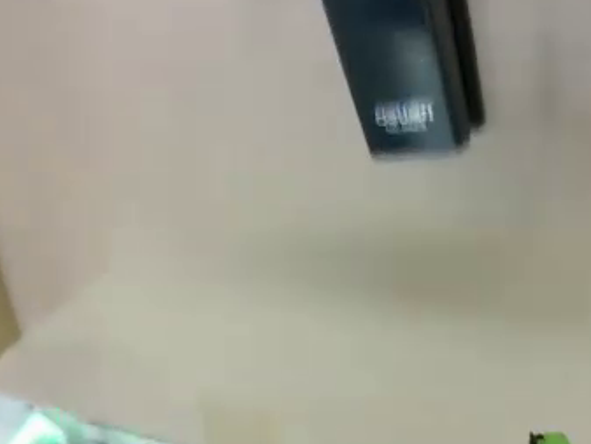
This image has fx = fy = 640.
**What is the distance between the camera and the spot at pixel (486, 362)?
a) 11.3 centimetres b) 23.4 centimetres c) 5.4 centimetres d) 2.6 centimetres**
b

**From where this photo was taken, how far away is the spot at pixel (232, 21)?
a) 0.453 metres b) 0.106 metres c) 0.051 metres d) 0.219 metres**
d

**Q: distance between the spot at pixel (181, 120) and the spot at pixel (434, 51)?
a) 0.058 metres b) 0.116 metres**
b

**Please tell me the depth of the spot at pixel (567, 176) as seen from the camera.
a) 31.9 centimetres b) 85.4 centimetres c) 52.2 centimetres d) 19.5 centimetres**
d

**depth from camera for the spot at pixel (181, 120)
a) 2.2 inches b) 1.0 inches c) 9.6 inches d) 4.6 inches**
c

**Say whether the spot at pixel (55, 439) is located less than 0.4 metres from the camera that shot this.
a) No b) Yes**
a

